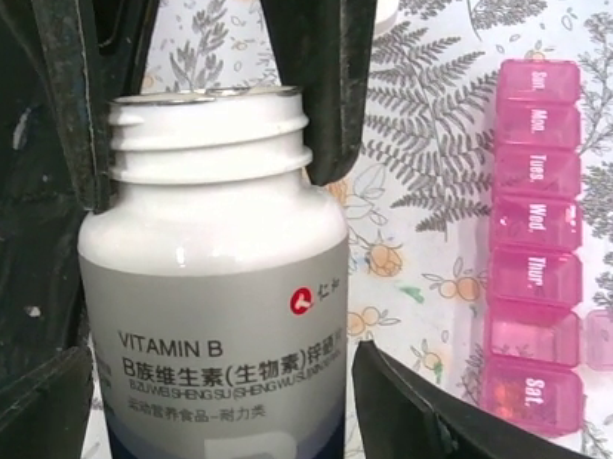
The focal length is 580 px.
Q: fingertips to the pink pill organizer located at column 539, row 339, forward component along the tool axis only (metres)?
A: 0.066 metres
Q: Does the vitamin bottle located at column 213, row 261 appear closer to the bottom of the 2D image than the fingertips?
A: no
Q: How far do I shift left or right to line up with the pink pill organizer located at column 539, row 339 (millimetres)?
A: right: 139 millimetres
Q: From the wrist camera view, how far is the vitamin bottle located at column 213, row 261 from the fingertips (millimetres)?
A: 64 millimetres
